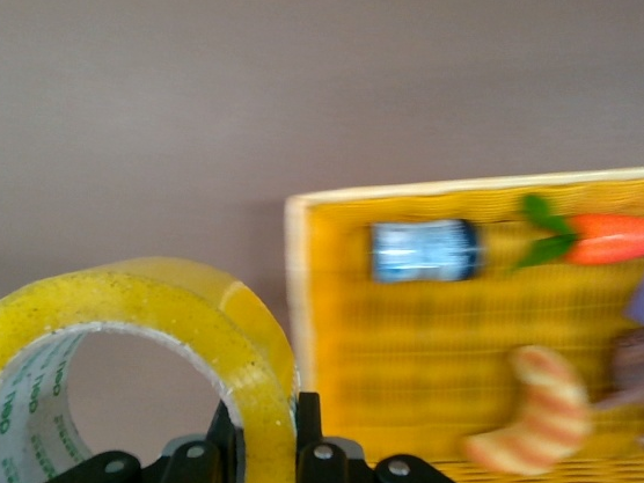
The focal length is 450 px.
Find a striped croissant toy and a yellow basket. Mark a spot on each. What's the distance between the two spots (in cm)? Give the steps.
Striped croissant toy: at (548, 429), depth ~ 36.1 cm
Yellow basket: at (404, 359), depth ~ 39.1 cm
Offset across the image ~ 12.1 cm
Depth offset = 39.1 - 36.1 = 3.0 cm
Total distance = sqrt(offset across the image**2 + depth offset**2) = sqrt(12.1**2 + 3.0**2) = 12.5 cm
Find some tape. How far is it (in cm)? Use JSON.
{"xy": [2, 427], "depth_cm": 13.6}
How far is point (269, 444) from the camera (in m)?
0.128
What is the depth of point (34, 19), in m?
0.362
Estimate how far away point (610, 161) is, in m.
0.365
